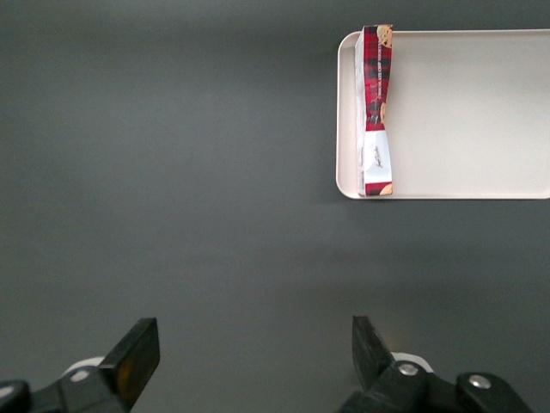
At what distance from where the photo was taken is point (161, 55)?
525 millimetres

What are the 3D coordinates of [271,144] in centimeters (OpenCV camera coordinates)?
(-0.9, -10.5, 53.3)

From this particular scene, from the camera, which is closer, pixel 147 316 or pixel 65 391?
pixel 65 391

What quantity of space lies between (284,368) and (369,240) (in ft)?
0.861

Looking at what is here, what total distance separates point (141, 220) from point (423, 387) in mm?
529

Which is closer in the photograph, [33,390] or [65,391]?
[65,391]

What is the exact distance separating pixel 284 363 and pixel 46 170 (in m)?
0.511

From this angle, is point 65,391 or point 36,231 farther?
point 36,231

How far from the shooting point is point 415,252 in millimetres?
540

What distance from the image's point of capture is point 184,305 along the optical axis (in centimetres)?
56.3

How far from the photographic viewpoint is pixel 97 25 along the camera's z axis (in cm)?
52.9

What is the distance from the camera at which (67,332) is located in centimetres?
57.5

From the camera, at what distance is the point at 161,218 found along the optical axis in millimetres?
549

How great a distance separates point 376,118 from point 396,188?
0.121 metres

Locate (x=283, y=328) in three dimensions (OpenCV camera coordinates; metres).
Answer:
(0.010, 0.198, 0.562)

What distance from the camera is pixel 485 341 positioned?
0.555 m

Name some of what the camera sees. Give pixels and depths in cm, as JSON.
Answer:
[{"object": "pale tray", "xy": [473, 112], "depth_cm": 52.2}, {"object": "red cookie box", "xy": [376, 110], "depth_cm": 47.9}]

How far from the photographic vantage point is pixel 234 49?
0.523m
